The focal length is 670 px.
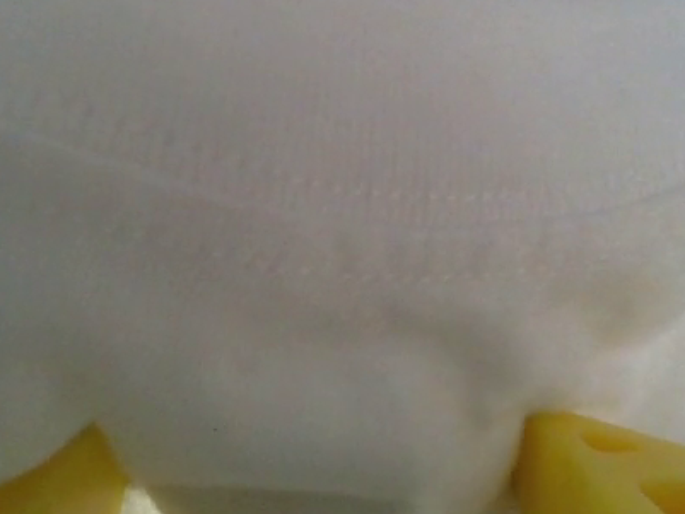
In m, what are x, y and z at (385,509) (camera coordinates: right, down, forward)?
(0.005, 0.033, 0.091)

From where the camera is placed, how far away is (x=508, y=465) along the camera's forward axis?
0.098 metres

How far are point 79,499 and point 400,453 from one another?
0.039 meters

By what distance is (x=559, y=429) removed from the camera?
8.7cm

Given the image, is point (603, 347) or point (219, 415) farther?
point (603, 347)

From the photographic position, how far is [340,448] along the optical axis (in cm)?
8.3

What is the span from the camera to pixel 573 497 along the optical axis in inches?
3.10

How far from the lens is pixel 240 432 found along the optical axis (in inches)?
3.12

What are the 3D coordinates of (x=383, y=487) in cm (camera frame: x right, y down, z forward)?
(0.5, 2.9, 8.7)

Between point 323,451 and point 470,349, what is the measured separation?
23mm

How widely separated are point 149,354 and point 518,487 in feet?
0.180

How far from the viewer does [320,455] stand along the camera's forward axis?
83mm

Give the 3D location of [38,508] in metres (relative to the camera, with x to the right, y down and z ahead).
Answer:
(-0.031, 0.026, 0.070)

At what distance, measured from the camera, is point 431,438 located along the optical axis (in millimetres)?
88

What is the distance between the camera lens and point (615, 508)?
0.228ft

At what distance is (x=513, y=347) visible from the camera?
9.1 centimetres

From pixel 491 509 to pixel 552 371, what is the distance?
0.022 m
